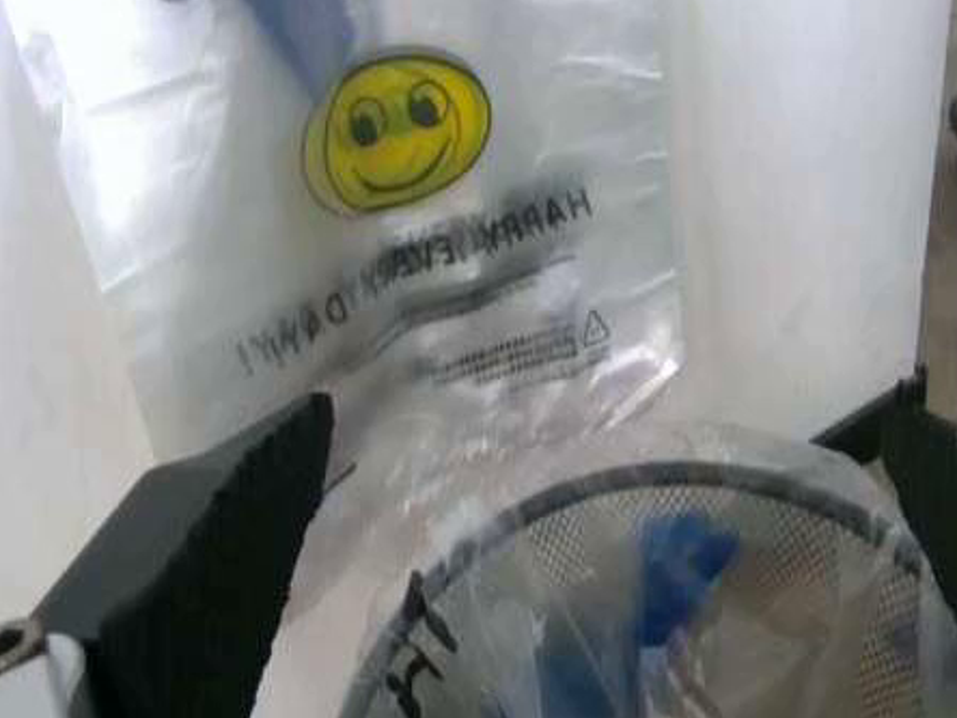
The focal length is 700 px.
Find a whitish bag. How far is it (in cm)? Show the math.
Location: (361, 123)
Edge pixels: (65, 177), (664, 177)
Size in the image = 664 - 65 = 599 px
Actual size ≈ 31.4 cm
Depth = focal length × actual size / size in the image = 700 × 31.4 / 599 = 36.7 cm
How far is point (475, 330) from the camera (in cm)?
43.9
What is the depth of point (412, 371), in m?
0.435
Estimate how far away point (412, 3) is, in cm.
37.1
